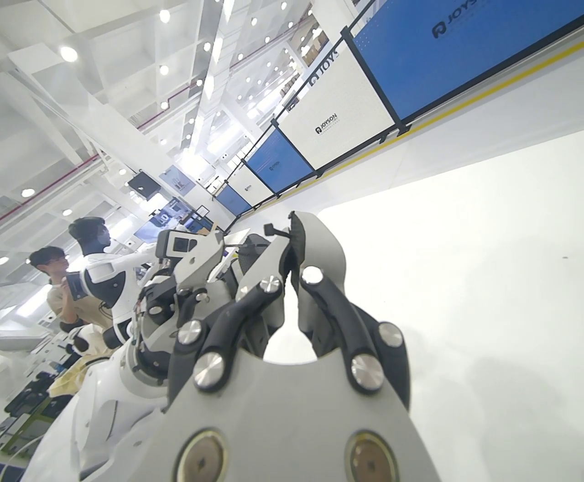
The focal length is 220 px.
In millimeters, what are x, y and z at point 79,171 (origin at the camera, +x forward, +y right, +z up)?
(5622, -6047, 1654)

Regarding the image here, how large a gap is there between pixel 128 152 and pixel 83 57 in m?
2.152

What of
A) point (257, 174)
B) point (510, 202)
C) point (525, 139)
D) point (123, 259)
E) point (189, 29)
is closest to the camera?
point (510, 202)

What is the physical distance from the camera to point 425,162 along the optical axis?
1629mm

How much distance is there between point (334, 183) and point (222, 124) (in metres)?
5.448

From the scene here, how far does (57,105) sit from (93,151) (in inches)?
71.27

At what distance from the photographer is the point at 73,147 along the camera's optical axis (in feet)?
17.984

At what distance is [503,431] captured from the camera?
17.2 centimetres

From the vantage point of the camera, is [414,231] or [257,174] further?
[257,174]

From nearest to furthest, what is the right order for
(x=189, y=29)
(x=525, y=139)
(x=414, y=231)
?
1. (x=414, y=231)
2. (x=525, y=139)
3. (x=189, y=29)

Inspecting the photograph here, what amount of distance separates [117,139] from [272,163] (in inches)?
160.45

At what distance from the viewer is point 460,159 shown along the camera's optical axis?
139.1 cm

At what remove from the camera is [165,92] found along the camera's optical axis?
20.654ft

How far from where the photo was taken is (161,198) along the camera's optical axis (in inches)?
213.55

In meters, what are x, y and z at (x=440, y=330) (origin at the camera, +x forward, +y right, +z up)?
(0.254, 0.178, -0.123)

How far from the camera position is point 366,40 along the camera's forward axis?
182.7cm

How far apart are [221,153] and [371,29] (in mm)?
5609

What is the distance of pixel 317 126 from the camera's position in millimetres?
2684

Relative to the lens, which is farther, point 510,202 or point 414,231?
point 414,231

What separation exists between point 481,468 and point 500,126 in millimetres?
1853

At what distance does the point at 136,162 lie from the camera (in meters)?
4.892

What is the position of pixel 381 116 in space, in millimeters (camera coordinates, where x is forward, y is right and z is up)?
(2243, 942, 1250)
